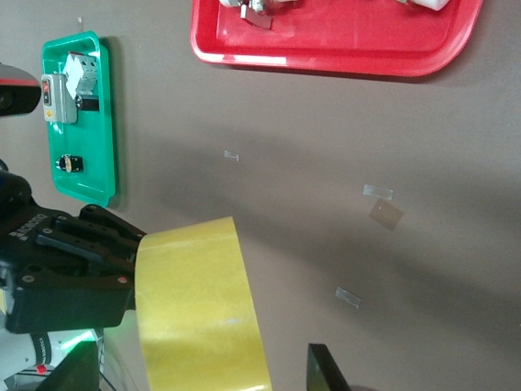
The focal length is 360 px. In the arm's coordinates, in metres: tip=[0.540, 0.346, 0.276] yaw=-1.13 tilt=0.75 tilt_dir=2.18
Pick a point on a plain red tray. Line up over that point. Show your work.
Plain red tray: at (375, 37)
Where the gripper would land: (214, 346)
Gap right in the image ≈ -0.041 m (measured parallel to the ground, though from here the point appears right of the landing spot)
Gap up in the image ≈ 0.191 m
Image right, in the arm's axes = (cos(yaw), sin(yaw)) = (cos(-1.13), sin(-1.13)) = (0.427, -0.904)
Image up, in the arm's axes = (-sin(yaw), cos(yaw)) = (0.904, 0.427)
Move = gap right × image right + gap up × image up = -0.041 × (0.427, -0.904) + 0.191 × (0.904, 0.427) = (0.155, 0.119) m
Goal = tip + move = (0.540, 0.346) + (0.155, 0.119) = (0.695, 0.465) m
Distance to move = √(0.155² + 0.119²) = 0.195 m
Already lined up (within 0.02 m)? 0.195 ≥ 0.02, so no
